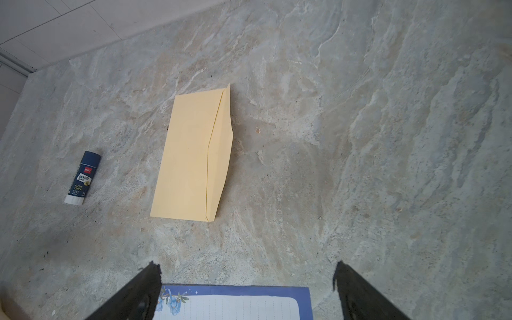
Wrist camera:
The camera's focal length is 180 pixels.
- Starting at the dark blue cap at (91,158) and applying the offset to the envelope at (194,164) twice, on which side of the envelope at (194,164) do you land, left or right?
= right
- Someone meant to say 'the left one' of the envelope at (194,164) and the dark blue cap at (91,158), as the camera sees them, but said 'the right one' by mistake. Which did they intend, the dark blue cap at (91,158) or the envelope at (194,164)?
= the dark blue cap
